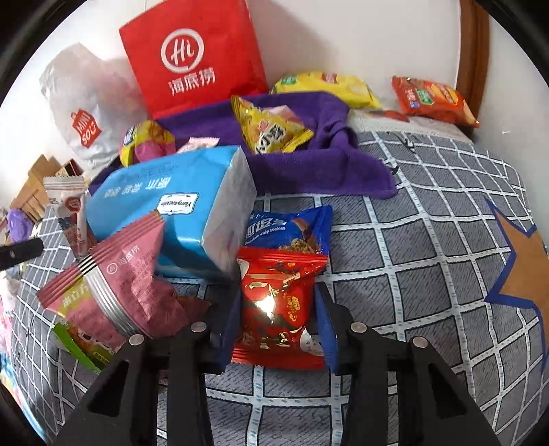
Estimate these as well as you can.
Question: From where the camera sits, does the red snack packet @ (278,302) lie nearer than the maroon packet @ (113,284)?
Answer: nope

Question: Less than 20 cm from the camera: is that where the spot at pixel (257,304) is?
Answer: yep

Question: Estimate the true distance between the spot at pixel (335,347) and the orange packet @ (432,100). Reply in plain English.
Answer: Close to 43.4 cm.

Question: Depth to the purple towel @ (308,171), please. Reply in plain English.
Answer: Close to 16.0 cm.

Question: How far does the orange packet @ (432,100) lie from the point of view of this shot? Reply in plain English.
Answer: About 25.4 cm from the camera.

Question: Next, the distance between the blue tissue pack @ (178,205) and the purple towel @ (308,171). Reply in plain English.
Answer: 10.1 cm or so.

